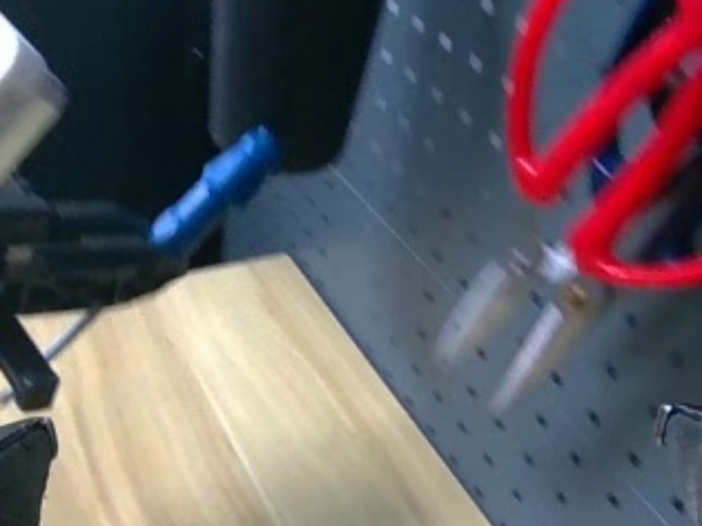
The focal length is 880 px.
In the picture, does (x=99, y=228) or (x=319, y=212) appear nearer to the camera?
(x=99, y=228)

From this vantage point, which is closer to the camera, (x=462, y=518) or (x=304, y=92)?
(x=304, y=92)

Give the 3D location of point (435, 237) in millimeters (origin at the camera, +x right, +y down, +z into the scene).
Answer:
(40, -12, 431)

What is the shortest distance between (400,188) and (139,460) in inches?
7.58

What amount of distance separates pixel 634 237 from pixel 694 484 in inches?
6.67

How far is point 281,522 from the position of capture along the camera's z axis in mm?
418

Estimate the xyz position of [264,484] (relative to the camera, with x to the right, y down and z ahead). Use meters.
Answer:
(-0.044, 0.113, 0.436)

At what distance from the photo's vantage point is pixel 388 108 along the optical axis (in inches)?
17.58

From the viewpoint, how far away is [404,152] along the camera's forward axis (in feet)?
1.446

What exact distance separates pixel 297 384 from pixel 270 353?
32mm

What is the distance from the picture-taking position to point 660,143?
230mm

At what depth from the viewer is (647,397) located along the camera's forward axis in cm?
31.4

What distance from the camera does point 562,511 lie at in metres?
0.375

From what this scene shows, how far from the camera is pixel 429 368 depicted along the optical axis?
0.461m

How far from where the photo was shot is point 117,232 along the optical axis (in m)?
0.322

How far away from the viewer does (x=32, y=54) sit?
0.246 meters

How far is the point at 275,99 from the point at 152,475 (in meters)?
0.200

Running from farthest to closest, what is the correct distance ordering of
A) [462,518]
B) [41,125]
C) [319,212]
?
[319,212] > [462,518] > [41,125]

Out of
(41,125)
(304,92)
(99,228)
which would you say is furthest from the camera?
(304,92)

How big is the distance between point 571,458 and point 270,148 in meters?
0.175

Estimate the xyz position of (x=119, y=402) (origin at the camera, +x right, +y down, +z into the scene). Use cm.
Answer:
(-12.9, 7.7, 47.6)

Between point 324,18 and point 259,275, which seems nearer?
point 324,18
